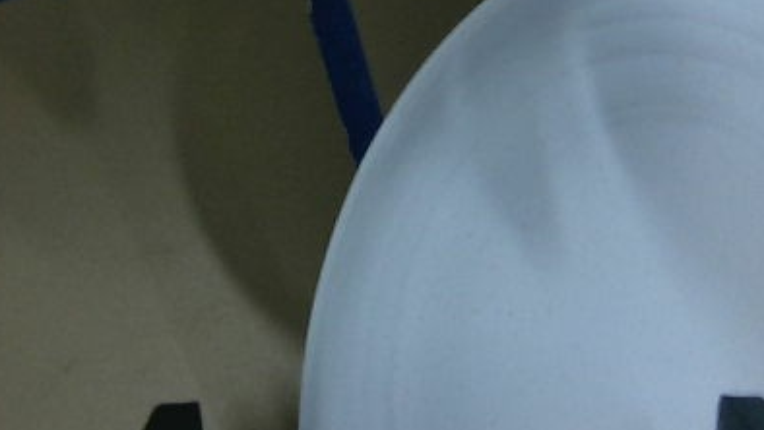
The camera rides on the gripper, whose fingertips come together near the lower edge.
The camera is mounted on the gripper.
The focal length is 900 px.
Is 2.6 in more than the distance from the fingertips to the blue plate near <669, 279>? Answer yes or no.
No.
